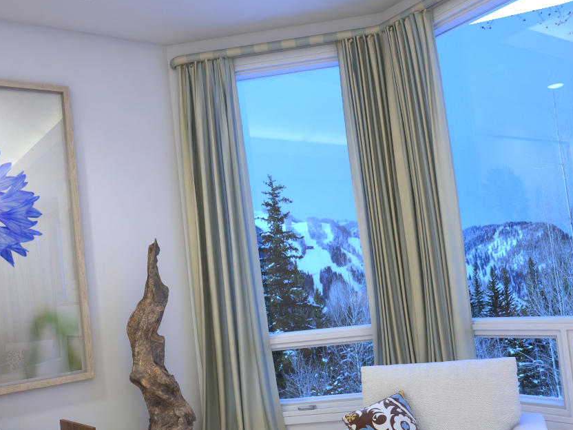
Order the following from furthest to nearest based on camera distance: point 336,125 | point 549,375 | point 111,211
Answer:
point 336,125 > point 111,211 > point 549,375

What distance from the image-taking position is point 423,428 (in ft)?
7.74

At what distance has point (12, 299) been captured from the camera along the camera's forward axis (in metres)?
2.83

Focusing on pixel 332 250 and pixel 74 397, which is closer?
pixel 74 397

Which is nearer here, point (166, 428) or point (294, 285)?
point (166, 428)

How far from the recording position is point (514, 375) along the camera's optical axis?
235 cm

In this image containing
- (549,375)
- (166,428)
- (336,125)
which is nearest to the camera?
(549,375)

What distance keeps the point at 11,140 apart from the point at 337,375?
6.62ft

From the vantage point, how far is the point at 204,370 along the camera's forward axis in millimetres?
3232

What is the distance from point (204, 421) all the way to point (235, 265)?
0.85 meters

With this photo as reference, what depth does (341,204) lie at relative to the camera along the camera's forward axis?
3.38m

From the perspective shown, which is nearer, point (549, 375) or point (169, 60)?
point (549, 375)

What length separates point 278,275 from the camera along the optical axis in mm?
3393

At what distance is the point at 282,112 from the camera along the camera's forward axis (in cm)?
348

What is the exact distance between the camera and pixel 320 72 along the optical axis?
137 inches

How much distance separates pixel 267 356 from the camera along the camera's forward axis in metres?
3.26

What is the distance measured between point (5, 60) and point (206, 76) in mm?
998

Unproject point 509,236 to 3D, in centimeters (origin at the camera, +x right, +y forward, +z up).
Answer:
(104, 284, -10)

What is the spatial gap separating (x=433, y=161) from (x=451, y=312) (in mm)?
758

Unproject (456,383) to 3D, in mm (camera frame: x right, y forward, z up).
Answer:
(676, 2374, -667)

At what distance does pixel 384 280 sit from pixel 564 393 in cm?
102

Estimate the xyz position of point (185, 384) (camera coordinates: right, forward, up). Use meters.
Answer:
(-0.55, 3.27, -0.92)

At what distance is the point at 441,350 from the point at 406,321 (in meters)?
0.23
